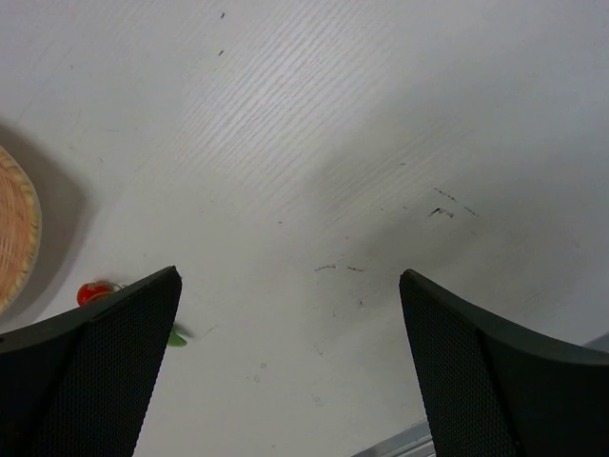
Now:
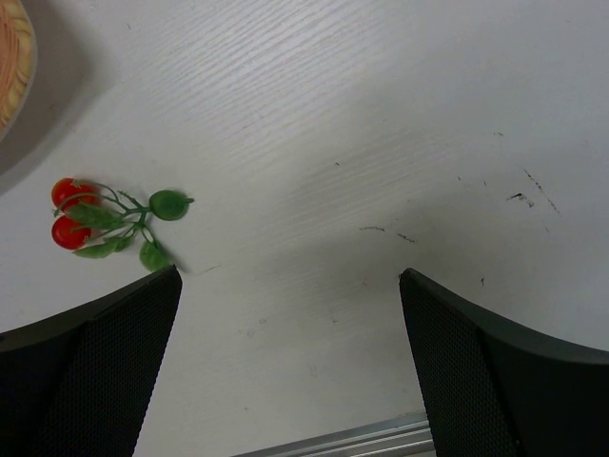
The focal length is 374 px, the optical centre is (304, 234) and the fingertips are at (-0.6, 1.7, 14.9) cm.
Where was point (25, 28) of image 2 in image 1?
[28, 189]
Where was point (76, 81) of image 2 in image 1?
[76, 209]
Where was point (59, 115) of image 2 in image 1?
[72, 236]
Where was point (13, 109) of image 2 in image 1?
[34, 246]
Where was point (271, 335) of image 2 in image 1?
[274, 376]
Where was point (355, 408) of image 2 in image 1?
[362, 430]
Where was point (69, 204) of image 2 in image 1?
[90, 302]
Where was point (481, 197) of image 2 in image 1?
[405, 220]
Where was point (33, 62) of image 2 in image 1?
[38, 210]
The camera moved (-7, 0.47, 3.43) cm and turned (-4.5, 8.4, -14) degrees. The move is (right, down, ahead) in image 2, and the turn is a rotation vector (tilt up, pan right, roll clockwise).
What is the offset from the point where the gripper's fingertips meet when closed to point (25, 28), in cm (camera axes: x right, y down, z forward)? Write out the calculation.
Same point in image 1: (28, 189)
Lens distortion: small
Without the rotation = (28, 189) rotated by (4.5, -8.4, 14) degrees = (-48, 68)
Shift in x = -48 - 25 = -73 px
Pixels from centre = -48 - 304 = -352 px
Depth = (focal length * move right - pixels from centre * move ahead) / shift = (374 * (-7) - (-352) * 3.43) / (-73) = (-2618 - (-1207.36)) / (-73) = -1410.64 / (-73) = 19.3 cm
Right of the camera ≈ -14.6 cm
Down from the camera ≈ -10.8 cm
From the fingertips = (right, down, depth) - fingertips = (-14.6, -10.8, 19.3) - (-0.6, 1.7, 14.9) = (-14.0, -12.5, 4.4) cm
Would the fingertips close on that exact spot? no
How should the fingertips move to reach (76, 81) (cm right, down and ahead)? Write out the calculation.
Same point in image 1: (76, 209)
Lens distortion: small
Without the rotation = (76, 209) rotated by (4.5, -8.4, 14) degrees = (8, 106)
Shift in x = 8 - 76 = -68 px
Pixels from centre = 8 - 304 = -296 px
Depth = (focal length * move right - pixels from centre * move ahead) / shift = (374 * (-7) - (-296) * 3.43) / (-68) = (-2618 - (-1015.28)) / (-68) = -1602.72 / (-68) = 23.6 cm
Right of the camera ≈ -14.7 cm
Down from the camera ≈ -9.7 cm
From the fingertips = (right, down, depth) - fingertips = (-14.7, -9.7, 23.6) - (-0.6, 1.7, 14.9) = (-14.1, -11.4, 8.7) cm
Would the fingertips close on that exact spot? no
